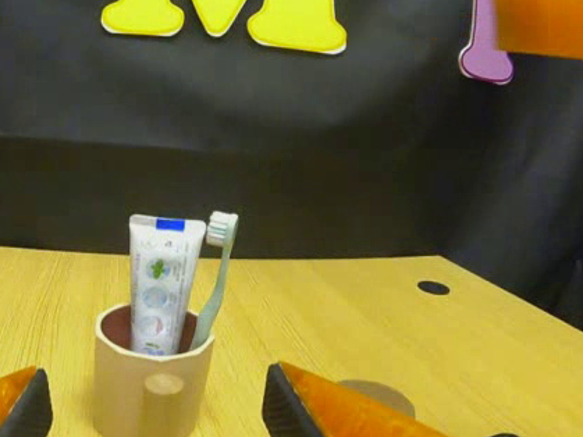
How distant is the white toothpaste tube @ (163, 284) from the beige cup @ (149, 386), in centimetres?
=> About 7.8 centimetres, straight-line.
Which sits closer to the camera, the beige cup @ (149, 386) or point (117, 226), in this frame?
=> The beige cup @ (149, 386) is closer.
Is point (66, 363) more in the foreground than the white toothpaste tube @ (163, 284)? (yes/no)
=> No.
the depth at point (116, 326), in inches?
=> That's 9.9 inches.
